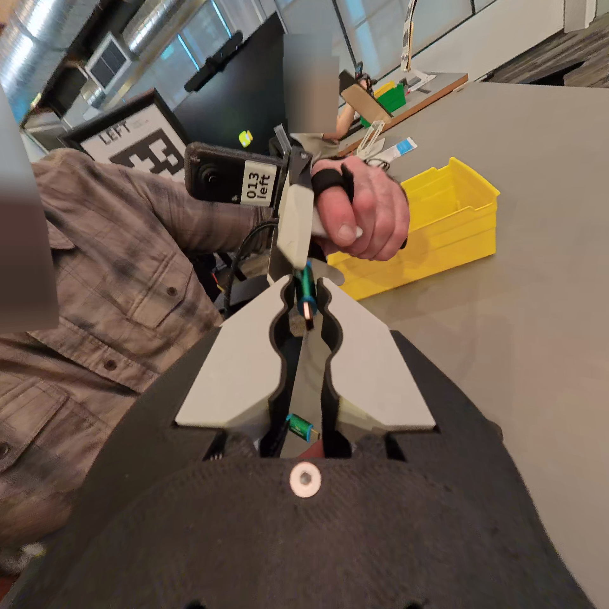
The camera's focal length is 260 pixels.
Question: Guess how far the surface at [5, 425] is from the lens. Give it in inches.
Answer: Approximately 8.7 inches.

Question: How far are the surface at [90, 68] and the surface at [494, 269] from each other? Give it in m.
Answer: Roughly 5.522 meters in a straight line.

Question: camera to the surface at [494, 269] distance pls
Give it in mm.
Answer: 386 millimeters.

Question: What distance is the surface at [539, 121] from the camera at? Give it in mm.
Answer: 647 millimeters from the camera.

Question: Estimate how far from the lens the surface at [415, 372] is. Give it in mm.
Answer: About 78 millimeters.

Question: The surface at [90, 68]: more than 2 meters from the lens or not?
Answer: Yes.

